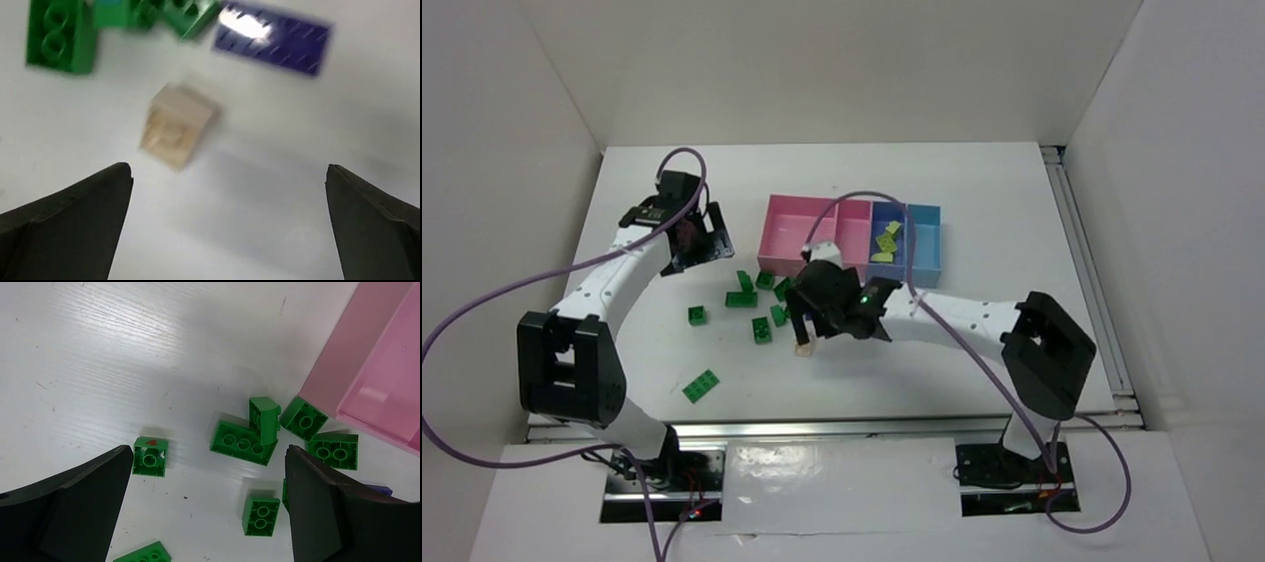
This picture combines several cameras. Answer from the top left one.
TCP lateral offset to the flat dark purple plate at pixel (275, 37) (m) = 0.025 right
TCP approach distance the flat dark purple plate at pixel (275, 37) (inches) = 3.5
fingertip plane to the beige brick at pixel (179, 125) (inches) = 1.8
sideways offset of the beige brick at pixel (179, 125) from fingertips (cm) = 2.9 left
